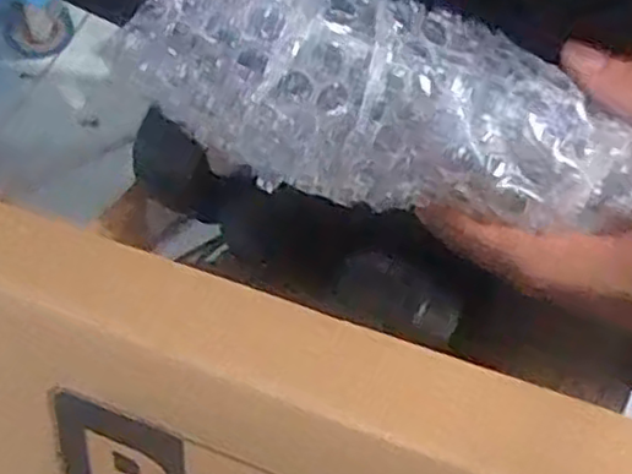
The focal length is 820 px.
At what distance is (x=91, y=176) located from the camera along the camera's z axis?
0.821m

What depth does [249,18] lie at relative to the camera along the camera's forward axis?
0.205 meters

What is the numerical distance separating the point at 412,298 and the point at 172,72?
0.209 meters

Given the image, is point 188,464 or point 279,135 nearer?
point 188,464

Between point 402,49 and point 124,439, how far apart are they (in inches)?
4.87

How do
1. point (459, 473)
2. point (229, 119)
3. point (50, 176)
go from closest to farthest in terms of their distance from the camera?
point (459, 473) < point (229, 119) < point (50, 176)

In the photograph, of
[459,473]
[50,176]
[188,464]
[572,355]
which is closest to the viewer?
[459,473]

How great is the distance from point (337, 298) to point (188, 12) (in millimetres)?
213

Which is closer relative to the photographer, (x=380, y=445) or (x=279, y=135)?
(x=380, y=445)

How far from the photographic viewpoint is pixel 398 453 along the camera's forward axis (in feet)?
0.548

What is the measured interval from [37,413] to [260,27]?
11.0 centimetres

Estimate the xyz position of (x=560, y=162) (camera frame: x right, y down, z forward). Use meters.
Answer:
(0.069, -0.021, 0.231)

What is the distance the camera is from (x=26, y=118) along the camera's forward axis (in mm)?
860

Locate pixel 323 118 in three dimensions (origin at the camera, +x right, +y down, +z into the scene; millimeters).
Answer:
(2, -33, 227)

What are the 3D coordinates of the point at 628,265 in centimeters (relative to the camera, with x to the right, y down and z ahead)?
(8.6, 0.8, 22.7)

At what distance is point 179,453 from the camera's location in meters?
0.191

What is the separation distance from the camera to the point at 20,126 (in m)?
0.852

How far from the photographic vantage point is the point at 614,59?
0.801 ft

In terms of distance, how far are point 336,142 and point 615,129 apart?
84mm

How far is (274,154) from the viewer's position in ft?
0.767

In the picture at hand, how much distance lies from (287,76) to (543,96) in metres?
0.076

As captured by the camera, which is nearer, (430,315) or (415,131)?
(415,131)

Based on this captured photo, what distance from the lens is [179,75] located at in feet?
0.715
